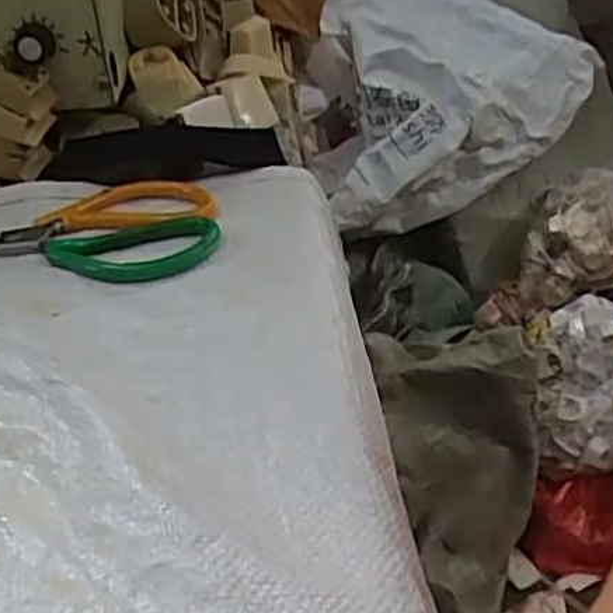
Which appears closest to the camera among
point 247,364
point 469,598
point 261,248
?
point 247,364

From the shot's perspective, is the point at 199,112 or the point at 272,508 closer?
the point at 272,508

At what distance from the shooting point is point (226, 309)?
45.7 cm

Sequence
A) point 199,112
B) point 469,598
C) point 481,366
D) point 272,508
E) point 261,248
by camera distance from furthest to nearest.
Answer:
1. point 469,598
2. point 481,366
3. point 199,112
4. point 261,248
5. point 272,508

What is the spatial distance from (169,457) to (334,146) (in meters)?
1.123

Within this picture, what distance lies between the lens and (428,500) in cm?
103.1

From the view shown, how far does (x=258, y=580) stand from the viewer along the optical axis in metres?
0.310

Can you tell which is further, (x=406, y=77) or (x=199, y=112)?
(x=406, y=77)

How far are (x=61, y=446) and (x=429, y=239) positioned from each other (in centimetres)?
102.5

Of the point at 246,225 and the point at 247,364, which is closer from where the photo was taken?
the point at 247,364

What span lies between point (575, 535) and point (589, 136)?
27.42 inches

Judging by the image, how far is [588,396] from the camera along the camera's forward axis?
44.16 inches

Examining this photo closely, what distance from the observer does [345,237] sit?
1.313m

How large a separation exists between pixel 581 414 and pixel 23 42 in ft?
2.769

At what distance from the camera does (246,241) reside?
20.03 inches

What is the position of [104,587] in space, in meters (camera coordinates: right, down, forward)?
(-0.073, 0.101, 0.316)

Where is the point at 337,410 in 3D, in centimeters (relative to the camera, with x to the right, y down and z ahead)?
(1.4, 4.6, 39.4)

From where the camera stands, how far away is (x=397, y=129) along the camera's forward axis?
49.99 inches

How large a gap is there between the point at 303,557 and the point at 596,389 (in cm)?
88.5

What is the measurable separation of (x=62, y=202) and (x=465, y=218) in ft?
2.953

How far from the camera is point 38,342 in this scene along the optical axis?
1.390ft

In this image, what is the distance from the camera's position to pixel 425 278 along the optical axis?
50.85 inches

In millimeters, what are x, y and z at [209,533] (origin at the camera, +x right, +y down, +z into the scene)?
(-36, 84, 324)
